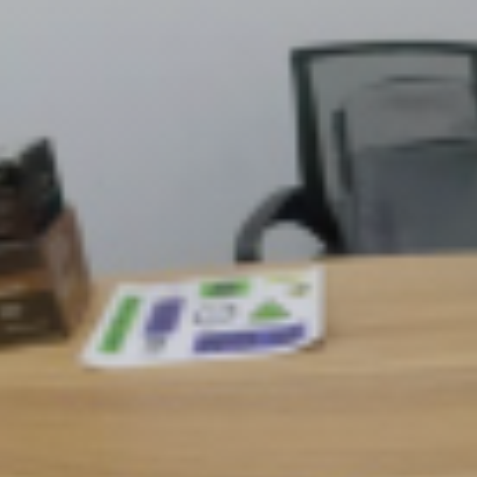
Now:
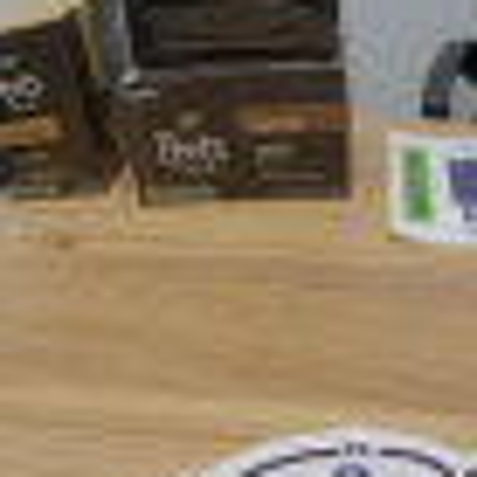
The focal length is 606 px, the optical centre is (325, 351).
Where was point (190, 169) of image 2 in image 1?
out of view
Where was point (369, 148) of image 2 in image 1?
[97, 300]
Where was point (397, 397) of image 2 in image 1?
[40, 475]
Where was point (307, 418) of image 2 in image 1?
out of view
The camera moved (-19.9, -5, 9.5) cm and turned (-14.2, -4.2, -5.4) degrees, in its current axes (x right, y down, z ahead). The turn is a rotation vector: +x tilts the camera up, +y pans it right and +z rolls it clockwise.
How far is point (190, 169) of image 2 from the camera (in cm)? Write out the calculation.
Same point in image 1: out of view, so can't triangulate
Depth by eye ≈ 39.3 cm
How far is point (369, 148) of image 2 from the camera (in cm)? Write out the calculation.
Same point in image 1: (97, 300)
Lens distortion: too large to triangulate
Depth by eye ≈ 45.3 cm
